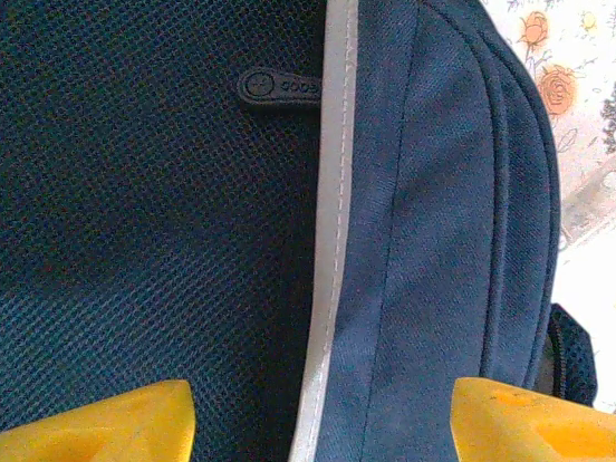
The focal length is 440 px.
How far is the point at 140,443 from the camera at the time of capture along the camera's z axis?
0.069 meters

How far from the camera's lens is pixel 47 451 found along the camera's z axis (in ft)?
0.224

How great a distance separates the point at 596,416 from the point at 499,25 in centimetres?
24.0

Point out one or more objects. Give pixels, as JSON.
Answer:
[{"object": "backpack", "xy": [123, 251]}]

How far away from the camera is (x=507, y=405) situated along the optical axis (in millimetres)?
75

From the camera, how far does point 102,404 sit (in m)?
0.079

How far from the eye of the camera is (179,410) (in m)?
0.085

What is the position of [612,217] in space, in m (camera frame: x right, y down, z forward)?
(0.204, -0.009, 0.286)

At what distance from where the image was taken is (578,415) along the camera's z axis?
71mm

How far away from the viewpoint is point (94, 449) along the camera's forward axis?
7.2cm

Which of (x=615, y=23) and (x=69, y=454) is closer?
(x=69, y=454)

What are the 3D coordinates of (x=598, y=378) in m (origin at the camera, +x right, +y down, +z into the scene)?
(0.200, 0.102, 0.291)

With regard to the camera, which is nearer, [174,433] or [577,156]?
[174,433]

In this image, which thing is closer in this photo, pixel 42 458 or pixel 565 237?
pixel 42 458

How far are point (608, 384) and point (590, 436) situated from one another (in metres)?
0.289

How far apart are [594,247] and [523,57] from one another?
0.132 meters

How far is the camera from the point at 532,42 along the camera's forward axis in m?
0.256

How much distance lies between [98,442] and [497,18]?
27.5cm
